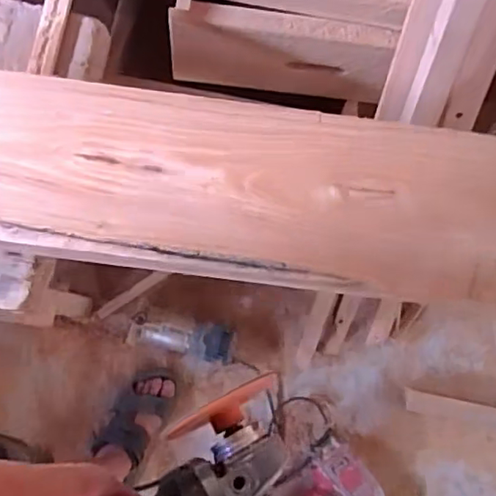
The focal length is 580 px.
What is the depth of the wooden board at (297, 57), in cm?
72.8
